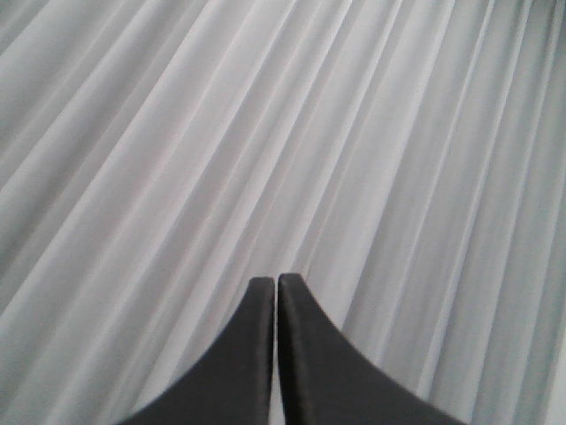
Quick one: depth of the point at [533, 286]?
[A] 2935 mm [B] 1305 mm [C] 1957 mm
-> [B]
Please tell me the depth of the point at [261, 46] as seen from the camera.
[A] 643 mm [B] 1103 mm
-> [B]
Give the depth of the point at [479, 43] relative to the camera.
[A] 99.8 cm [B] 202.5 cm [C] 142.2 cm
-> [C]
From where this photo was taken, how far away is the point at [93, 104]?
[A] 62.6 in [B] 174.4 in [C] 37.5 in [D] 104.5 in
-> [C]
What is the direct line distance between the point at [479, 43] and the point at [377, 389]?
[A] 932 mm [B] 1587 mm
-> [B]
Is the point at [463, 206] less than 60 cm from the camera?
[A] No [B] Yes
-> [A]
